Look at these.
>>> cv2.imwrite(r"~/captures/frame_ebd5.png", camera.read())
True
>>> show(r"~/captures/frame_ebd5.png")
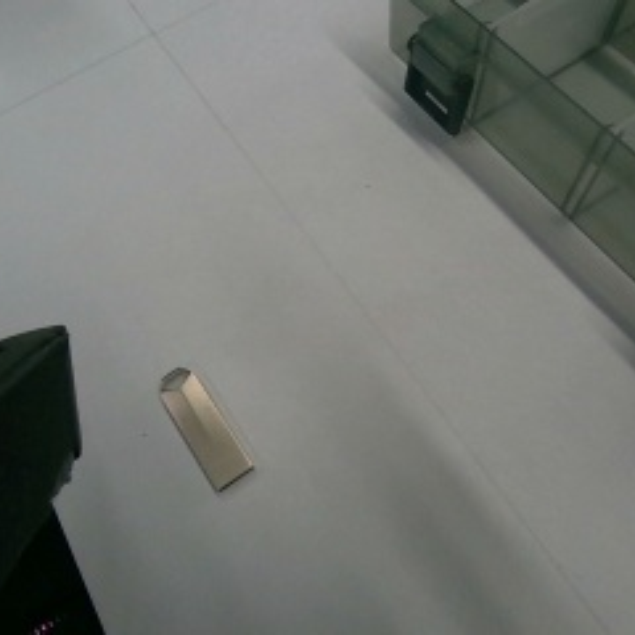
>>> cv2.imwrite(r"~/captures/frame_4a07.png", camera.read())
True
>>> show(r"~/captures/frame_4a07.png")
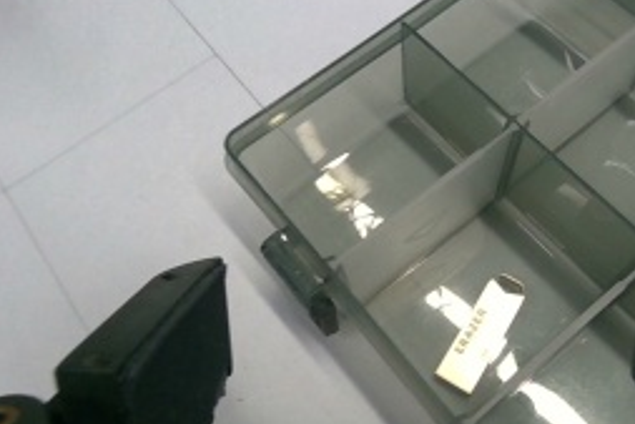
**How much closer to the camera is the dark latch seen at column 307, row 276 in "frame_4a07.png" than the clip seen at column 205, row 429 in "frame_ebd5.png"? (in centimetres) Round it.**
3 cm

